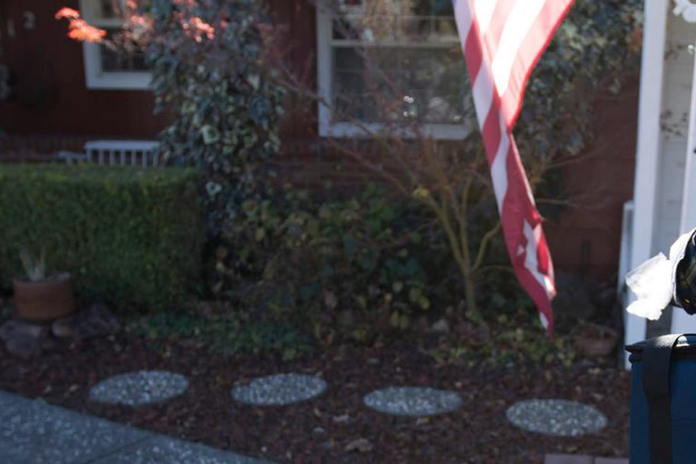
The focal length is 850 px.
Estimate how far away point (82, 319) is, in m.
4.602
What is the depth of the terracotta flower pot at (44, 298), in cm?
455.1
